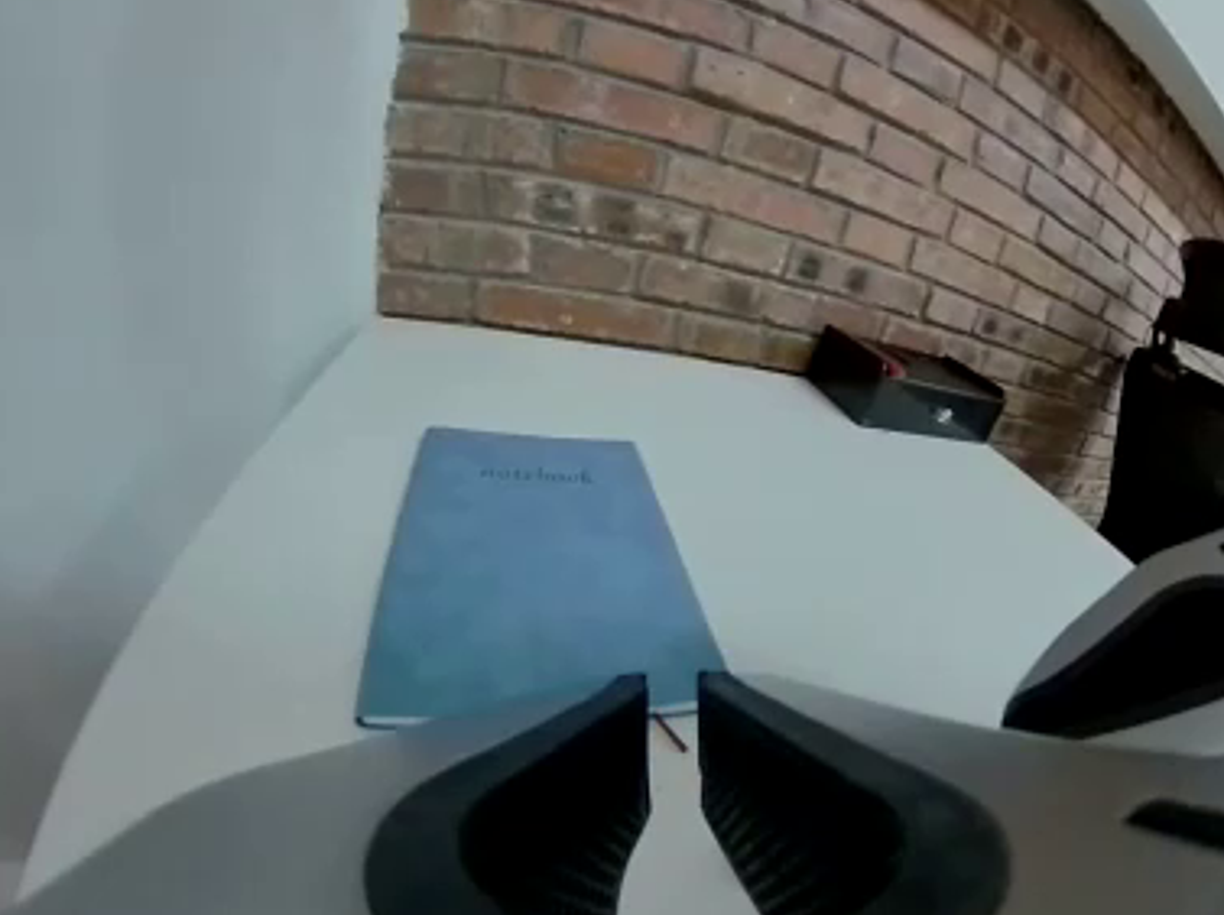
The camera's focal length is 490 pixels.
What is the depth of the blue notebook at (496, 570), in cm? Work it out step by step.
True size ~ 15.0 cm
Opposite edges: (382, 579), (680, 558)
Size in the image = sqrt((680 - 382)**2 + (579 - 558)**2) = 299 px
Depth = focal length * true size / size in the image = 490 * 15.0 / 299 = 24.6 cm
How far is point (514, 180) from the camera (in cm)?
47.3
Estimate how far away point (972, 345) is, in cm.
72.2
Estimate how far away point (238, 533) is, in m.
0.20
